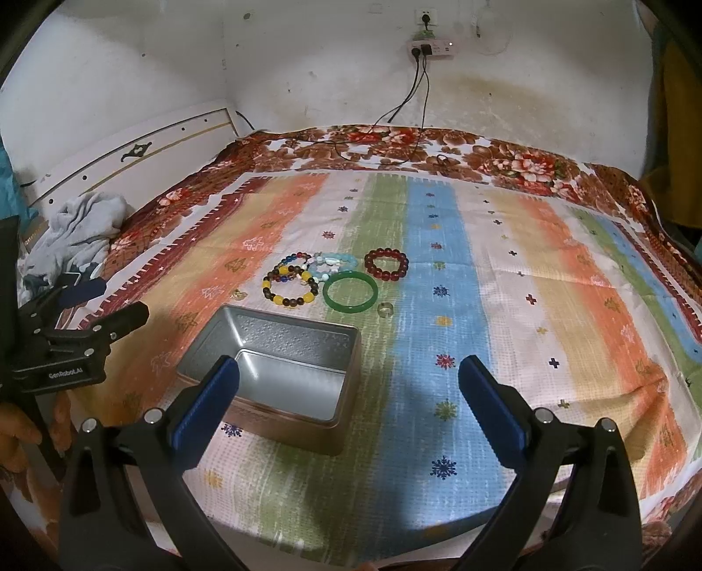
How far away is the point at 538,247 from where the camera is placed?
43.6 cm

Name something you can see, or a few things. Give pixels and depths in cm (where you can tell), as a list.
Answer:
- pale blue bracelet [334, 264]
- ring [385, 308]
- power strip [436, 46]
- yellow-and-dark bead bracelet [290, 290]
- red bead bracelet [386, 264]
- bed [571, 308]: 31.1 cm

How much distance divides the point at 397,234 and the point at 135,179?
2.983 feet

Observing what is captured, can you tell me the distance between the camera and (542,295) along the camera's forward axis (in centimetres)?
33.8

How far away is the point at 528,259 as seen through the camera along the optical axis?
1.329 feet

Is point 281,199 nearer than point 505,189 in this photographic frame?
Yes

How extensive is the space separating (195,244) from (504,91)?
120.1 cm

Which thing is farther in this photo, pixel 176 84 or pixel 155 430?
pixel 176 84

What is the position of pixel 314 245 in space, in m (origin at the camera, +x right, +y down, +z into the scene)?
(-0.062, -0.066, 0.456)

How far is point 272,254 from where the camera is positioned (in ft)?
1.453

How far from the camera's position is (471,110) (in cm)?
85.3

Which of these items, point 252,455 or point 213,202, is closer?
point 252,455

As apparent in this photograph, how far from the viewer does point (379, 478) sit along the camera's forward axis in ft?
0.583

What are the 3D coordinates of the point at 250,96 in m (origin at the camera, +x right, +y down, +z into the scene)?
(-0.502, -0.934, 1.038)

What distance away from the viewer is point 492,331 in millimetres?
297

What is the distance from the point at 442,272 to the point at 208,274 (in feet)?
1.226

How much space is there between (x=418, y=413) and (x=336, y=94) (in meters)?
1.212

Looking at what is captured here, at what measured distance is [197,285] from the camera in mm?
379
